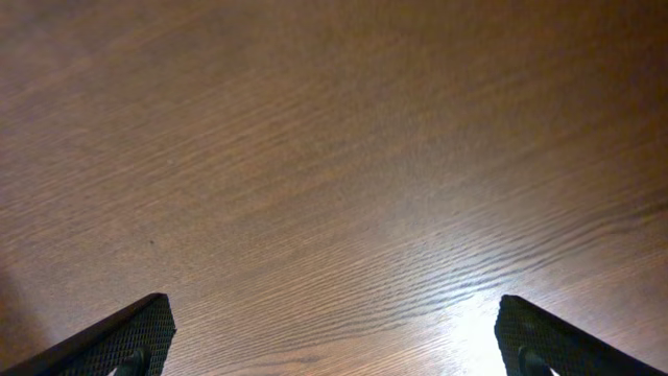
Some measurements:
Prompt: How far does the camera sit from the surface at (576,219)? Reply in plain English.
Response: The z-distance from the camera to the surface at (576,219) is 10.2 in.

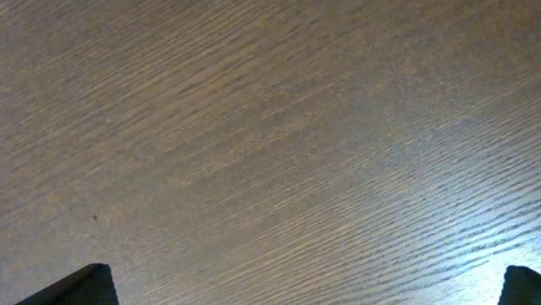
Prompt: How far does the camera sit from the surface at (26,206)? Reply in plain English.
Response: The z-distance from the camera to the surface at (26,206) is 10.6 in.

